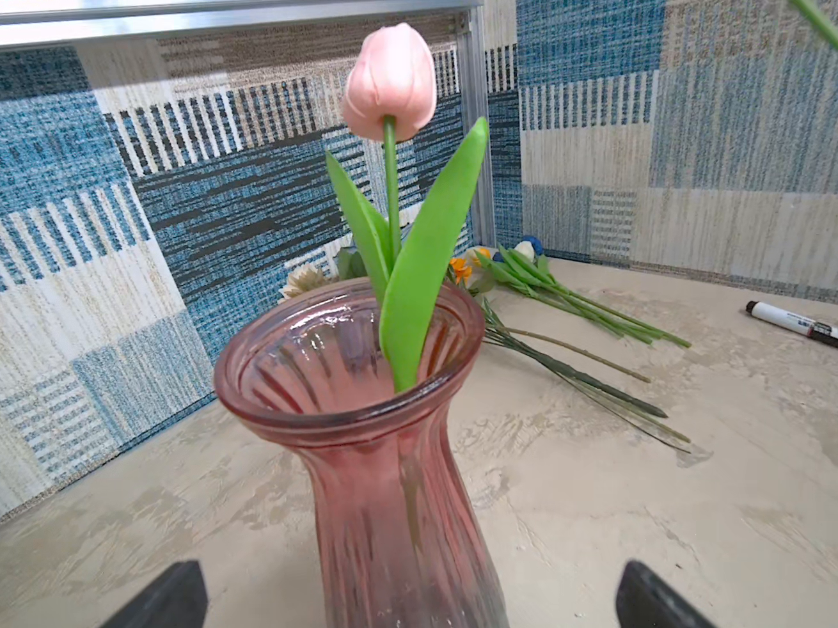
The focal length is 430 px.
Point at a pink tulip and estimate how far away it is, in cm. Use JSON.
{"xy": [389, 87], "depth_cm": 15.8}
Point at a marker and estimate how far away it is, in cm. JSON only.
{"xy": [807, 327], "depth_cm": 44.7}
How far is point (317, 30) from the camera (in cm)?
55.9
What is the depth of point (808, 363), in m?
0.420
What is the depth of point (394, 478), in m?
0.152
